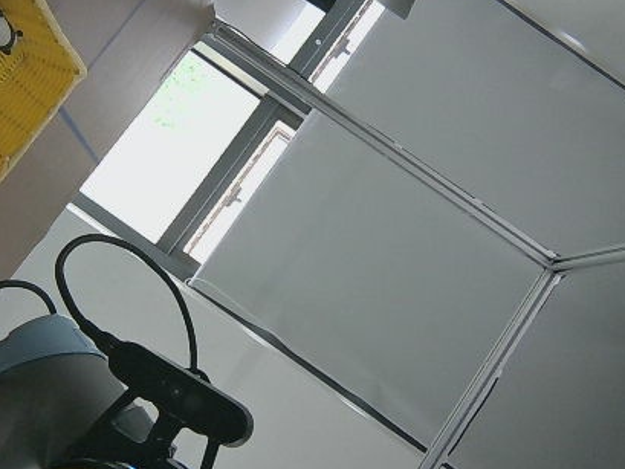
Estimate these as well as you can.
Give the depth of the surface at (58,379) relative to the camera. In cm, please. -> ~44.2 cm
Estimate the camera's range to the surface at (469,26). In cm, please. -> ~304.6 cm
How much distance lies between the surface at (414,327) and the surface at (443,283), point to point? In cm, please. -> ~21.5 cm
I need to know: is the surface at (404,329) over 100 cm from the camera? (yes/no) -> yes
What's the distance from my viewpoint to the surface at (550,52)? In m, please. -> ~3.078 m
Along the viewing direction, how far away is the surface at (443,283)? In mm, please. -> ~2886 mm
